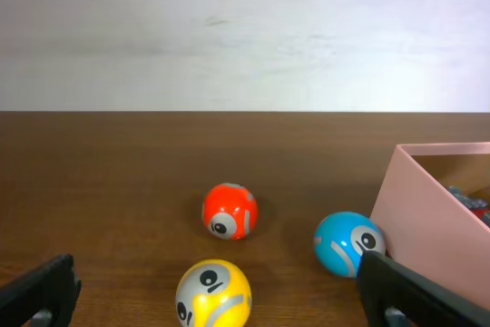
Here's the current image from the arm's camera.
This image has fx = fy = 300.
(1) How far must I translate sideways so my jaws align with the yellow ball located at column 214, row 293? Use centimetres.
Solution: left: 0.4 cm
(2) Give the horizontal offset in the image from the fingertips to the red ball located at column 230, row 207. Use centimetres.
Solution: right: 1.0 cm
(3) Where does the yellow ball located at column 214, row 293 lie vertically with respect to the gripper's line of approach, according to the wrist camera? Use centimetres.
Solution: down: 9.7 cm
(4) Along the direction of approach, how far does the red ball located at column 230, row 207 lie ahead of the tips? Use centimetres.
Solution: 17.1 cm
